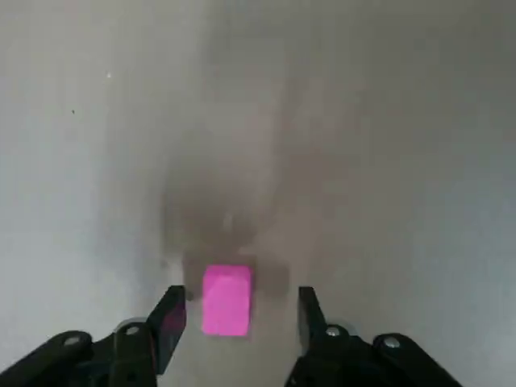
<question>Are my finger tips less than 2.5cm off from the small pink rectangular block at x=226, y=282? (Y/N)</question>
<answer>Y.</answer>
